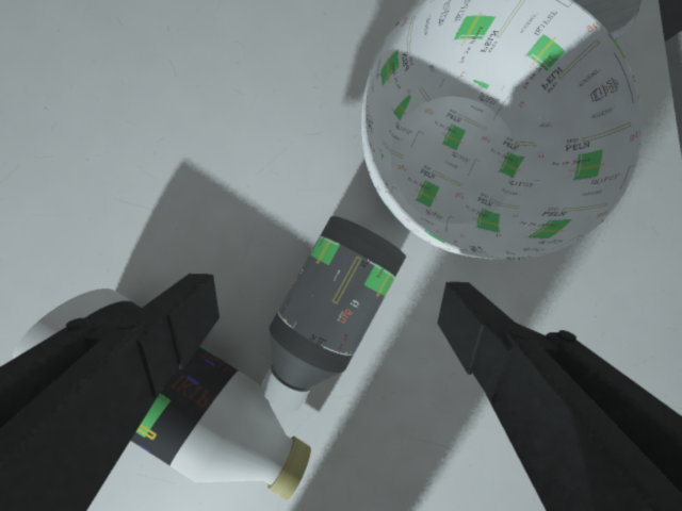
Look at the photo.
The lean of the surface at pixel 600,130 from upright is 14 degrees.
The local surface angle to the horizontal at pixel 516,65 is 59 degrees.
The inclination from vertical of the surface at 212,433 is 68 degrees.
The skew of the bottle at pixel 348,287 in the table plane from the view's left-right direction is 61 degrees.
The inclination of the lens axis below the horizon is 87 degrees.
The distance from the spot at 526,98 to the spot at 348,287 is 20 cm.
